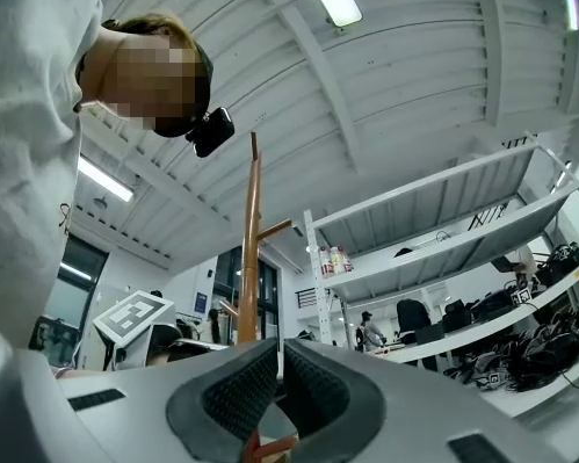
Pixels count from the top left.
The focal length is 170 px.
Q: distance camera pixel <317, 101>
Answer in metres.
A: 1.43 metres
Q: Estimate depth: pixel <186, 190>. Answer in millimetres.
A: 1978 millimetres
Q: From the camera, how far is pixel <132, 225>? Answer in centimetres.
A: 233 centimetres
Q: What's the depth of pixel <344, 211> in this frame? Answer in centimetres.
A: 108 centimetres
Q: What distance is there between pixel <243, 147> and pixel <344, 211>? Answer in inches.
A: 50 inches
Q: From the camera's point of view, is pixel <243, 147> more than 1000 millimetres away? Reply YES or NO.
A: YES
